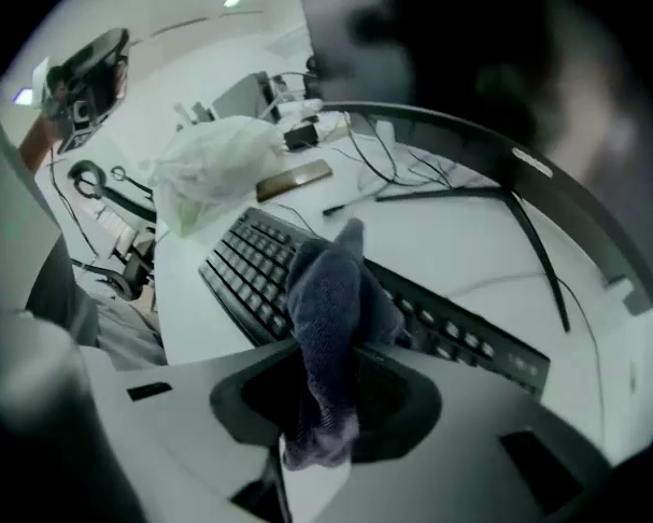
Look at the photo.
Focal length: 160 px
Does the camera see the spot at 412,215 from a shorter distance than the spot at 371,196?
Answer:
yes
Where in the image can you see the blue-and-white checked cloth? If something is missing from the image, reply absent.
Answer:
absent
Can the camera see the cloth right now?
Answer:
yes
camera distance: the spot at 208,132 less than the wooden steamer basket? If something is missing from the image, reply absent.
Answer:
absent
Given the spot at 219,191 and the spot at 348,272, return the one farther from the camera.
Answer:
the spot at 219,191
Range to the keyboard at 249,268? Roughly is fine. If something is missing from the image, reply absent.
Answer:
7 inches
